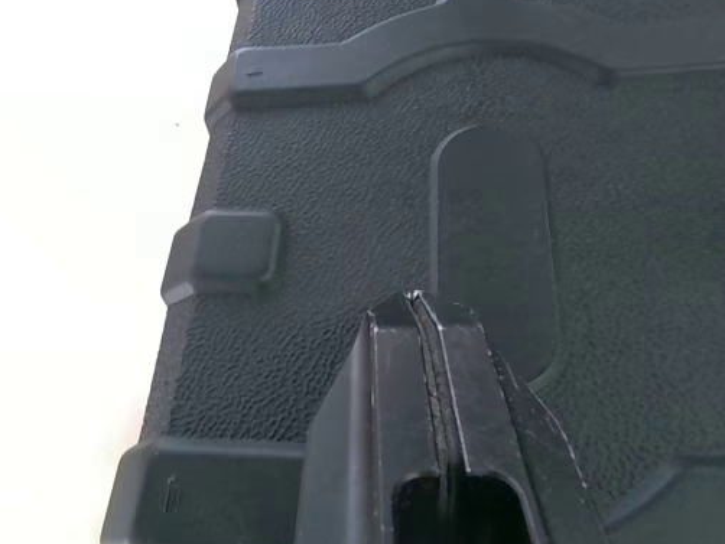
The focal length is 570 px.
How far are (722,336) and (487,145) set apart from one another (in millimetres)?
52

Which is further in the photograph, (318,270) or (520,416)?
(318,270)

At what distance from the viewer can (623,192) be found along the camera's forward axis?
10.4cm

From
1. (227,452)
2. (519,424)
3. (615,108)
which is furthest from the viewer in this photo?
(615,108)

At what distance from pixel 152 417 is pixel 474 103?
0.270 ft

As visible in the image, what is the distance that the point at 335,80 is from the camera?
0.115m

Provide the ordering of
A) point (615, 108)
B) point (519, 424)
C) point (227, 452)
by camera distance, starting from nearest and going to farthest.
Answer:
1. point (519, 424)
2. point (227, 452)
3. point (615, 108)

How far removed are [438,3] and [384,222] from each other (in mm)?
54

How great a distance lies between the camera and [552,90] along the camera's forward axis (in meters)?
0.112

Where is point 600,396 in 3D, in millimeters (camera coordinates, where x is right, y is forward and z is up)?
(37, 87, -19)

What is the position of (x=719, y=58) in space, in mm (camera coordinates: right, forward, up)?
(70, 111, 42)

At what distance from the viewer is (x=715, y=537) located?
0.077 m

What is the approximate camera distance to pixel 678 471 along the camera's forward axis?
0.267ft

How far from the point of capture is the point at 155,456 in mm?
87

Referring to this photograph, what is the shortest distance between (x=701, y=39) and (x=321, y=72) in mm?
76

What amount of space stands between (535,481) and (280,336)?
5.1 cm

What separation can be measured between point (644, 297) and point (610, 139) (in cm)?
3.3

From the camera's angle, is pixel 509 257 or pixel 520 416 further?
pixel 509 257

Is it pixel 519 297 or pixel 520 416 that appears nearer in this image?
pixel 520 416

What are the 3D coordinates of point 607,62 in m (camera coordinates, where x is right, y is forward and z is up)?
(0.048, 0.113, 0.042)

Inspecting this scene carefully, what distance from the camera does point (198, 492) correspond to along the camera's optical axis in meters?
0.084

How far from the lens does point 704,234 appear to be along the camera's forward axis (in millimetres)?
99

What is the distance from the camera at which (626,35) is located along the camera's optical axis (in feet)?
0.381
